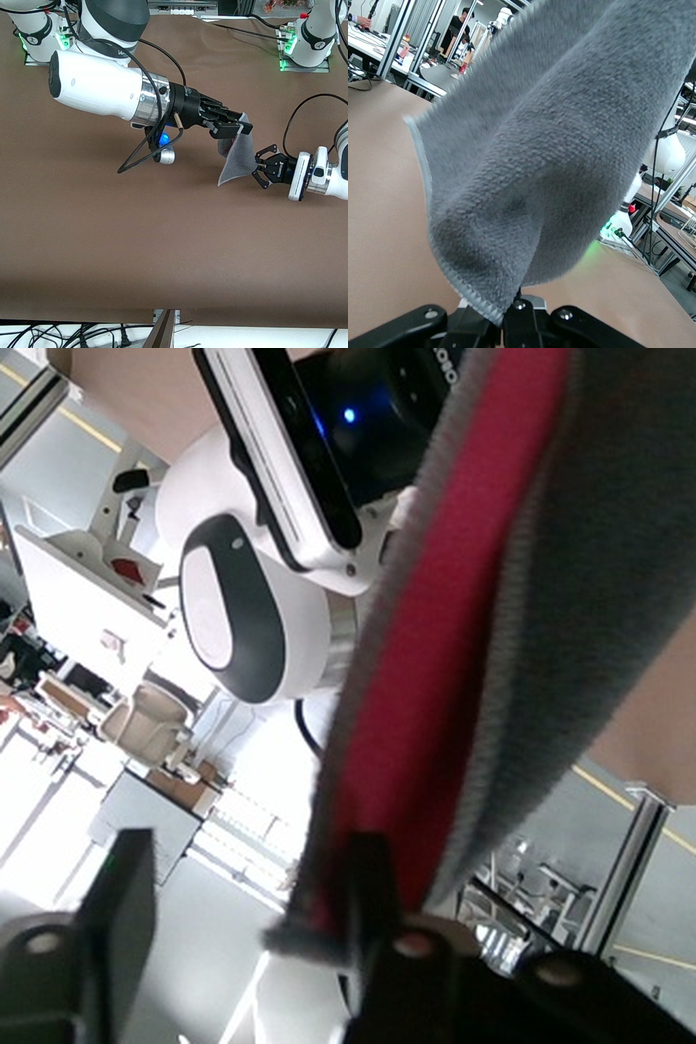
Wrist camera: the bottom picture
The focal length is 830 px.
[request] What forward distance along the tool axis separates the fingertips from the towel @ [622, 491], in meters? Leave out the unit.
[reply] 0.011
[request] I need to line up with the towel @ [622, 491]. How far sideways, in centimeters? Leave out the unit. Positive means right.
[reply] +7.5
